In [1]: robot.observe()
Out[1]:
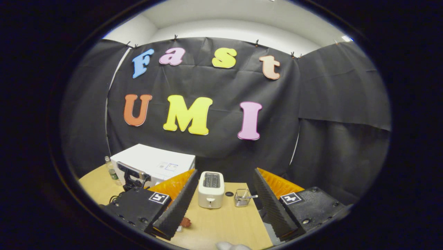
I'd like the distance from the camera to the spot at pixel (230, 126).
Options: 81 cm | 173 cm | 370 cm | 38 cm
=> 81 cm
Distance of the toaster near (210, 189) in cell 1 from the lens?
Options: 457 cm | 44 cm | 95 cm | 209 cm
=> 44 cm
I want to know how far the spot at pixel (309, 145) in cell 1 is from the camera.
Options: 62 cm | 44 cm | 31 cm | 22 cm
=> 62 cm
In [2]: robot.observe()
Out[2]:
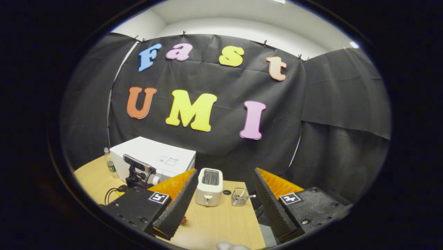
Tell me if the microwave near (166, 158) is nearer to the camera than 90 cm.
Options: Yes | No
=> Yes
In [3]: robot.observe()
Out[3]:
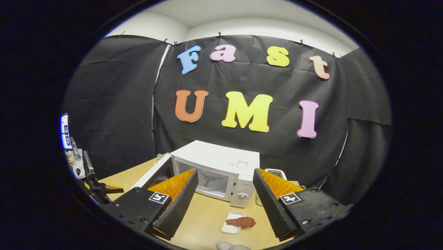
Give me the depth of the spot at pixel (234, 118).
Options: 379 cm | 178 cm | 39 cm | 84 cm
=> 84 cm
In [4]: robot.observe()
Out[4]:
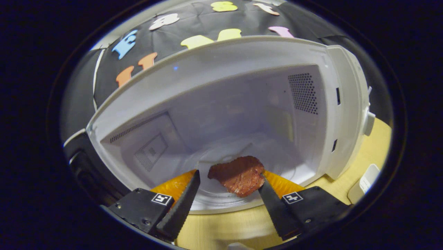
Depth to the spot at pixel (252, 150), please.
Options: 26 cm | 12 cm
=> 26 cm
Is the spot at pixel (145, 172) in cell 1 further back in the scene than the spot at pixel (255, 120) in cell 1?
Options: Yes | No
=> No
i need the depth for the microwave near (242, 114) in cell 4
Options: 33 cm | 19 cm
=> 33 cm
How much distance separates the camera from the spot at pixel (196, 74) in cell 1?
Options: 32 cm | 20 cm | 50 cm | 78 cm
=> 78 cm
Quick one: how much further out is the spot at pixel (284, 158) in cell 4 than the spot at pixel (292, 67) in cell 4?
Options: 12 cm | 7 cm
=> 12 cm
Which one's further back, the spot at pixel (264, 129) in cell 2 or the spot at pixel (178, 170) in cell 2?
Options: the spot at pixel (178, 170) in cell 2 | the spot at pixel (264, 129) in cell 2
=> the spot at pixel (264, 129) in cell 2
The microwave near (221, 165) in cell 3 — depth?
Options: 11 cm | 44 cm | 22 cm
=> 44 cm
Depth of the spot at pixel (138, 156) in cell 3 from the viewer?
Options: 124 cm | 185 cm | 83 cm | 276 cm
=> 83 cm
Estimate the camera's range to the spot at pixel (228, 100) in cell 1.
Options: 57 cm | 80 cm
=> 80 cm
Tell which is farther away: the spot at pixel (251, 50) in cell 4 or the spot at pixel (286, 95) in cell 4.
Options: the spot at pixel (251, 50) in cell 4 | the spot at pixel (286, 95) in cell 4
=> the spot at pixel (286, 95) in cell 4
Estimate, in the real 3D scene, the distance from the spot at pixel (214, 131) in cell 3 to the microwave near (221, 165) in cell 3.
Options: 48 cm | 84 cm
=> 48 cm
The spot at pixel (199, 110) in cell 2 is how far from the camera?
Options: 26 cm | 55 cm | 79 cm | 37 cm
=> 79 cm
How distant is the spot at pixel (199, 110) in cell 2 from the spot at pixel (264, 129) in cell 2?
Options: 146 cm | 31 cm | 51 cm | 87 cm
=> 51 cm
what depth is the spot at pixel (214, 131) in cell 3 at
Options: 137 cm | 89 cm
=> 89 cm
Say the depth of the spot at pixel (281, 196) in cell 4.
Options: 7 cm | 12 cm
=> 7 cm
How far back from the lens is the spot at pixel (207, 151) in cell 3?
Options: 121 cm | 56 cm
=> 56 cm
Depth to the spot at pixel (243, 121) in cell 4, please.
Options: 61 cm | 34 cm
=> 34 cm
